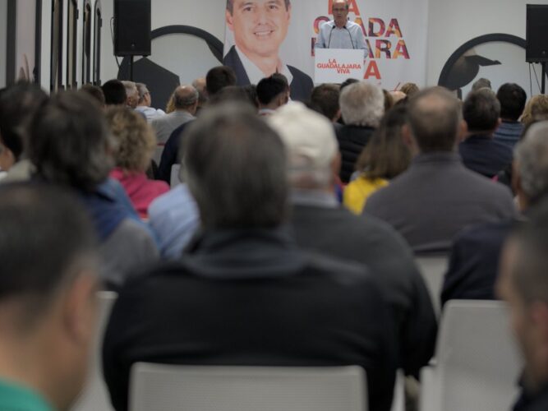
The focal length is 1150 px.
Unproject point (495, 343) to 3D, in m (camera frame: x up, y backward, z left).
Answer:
(-0.34, -2.80, -0.54)

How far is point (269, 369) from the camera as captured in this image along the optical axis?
202 cm

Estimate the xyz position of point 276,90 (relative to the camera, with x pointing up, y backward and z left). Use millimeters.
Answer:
(722, -7223, -16)

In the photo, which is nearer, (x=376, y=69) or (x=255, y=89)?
(x=255, y=89)

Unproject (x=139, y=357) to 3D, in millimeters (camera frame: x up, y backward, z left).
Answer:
(-295, -2239, 263)

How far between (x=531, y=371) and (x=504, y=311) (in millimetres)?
1224

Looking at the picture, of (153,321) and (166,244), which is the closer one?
(153,321)

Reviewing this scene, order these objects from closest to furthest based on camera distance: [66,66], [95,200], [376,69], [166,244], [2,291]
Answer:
[2,291], [95,200], [166,244], [66,66], [376,69]

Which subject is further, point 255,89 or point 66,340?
point 255,89

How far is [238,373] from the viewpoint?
2.01 m

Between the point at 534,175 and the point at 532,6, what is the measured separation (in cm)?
1096

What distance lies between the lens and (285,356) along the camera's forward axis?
2191 millimetres

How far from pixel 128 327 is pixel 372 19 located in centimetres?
1493

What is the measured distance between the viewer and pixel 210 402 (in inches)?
80.0

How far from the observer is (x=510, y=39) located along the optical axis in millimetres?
17291

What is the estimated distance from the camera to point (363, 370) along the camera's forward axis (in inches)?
90.2

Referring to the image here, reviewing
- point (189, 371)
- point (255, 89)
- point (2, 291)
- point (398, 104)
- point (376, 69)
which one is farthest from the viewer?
point (376, 69)

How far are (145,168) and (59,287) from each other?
3021mm

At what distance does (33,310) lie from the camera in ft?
4.45

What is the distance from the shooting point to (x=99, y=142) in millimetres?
2960

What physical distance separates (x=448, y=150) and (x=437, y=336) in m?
0.99

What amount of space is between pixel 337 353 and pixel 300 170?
0.63 meters

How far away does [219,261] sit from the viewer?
7.09ft
